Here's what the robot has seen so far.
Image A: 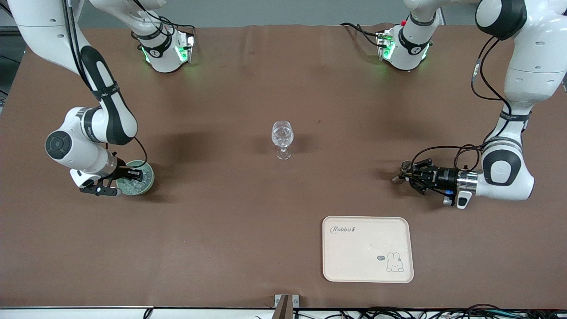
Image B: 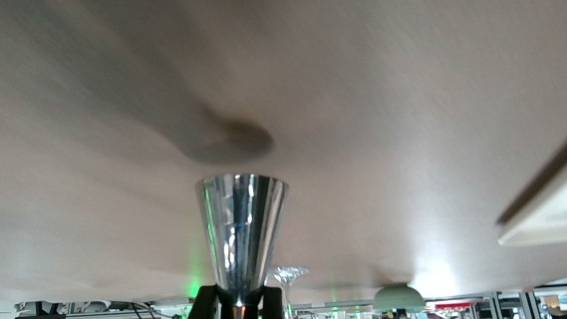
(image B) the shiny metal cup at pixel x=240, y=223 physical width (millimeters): 27
